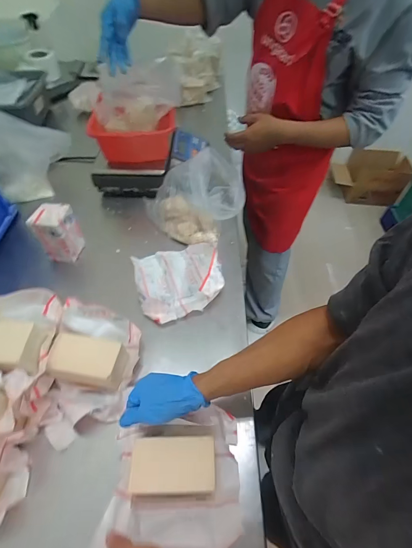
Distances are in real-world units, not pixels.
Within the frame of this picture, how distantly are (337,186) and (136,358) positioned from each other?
2.18 m

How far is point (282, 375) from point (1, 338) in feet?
1.45

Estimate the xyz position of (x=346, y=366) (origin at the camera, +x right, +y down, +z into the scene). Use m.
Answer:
(0.147, 0.098, 0.317)

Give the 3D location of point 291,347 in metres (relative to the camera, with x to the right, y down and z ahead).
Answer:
(0.117, 0.101, 0.414)

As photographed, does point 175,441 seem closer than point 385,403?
No

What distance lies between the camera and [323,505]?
0.30m

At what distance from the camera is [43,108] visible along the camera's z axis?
107.0 centimetres

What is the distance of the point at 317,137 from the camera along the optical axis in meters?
0.82

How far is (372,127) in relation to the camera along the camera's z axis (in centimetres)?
76.6

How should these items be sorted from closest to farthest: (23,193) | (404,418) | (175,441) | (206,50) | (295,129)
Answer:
(404,418), (175,441), (295,129), (23,193), (206,50)

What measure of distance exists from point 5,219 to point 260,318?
1.03 metres

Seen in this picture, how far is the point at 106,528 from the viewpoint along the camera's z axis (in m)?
0.39

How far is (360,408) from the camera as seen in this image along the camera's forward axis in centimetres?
26.8

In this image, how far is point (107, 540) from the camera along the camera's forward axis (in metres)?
0.38

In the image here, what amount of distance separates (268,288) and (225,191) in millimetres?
592

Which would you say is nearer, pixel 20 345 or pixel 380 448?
pixel 380 448

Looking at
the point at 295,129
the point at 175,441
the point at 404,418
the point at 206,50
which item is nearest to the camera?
the point at 404,418

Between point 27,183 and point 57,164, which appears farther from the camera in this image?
point 57,164

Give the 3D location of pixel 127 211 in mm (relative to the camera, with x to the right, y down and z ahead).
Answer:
(-222, -177, 849)

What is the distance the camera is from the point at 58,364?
506 millimetres

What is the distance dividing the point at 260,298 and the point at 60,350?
954mm

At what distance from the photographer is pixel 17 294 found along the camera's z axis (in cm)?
53.4

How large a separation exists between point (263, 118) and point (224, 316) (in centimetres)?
51.4
